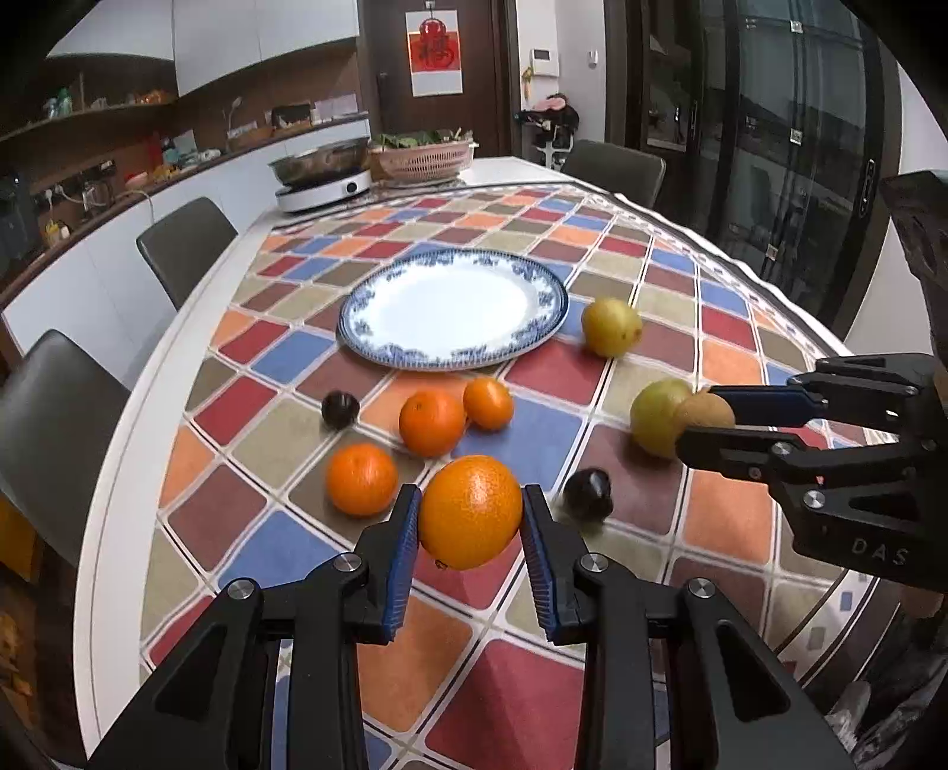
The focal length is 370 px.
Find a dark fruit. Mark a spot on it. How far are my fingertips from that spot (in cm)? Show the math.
Where the fingertips would meet: at (469, 497), depth ≈ 13.1 cm
Dark fruit: at (340, 407), depth ≈ 23.3 cm
Ahead = object depth − fingertip depth = 23.3 − 13.1 = 10.2 cm
Right of the fingertips ≈ -8.6 cm
Down from the fingertips ≈ -3.1 cm
Total distance = √(ahead² + right² + down²) = √(10.2² + (-8.6)² + (-3.1)²) = 13.7 cm
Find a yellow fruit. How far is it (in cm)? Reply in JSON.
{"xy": [610, 324], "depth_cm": 25.2}
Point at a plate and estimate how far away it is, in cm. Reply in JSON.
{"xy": [445, 308], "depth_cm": 33.9}
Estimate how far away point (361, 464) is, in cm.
18.5
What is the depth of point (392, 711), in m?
0.121
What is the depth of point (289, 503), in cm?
20.3
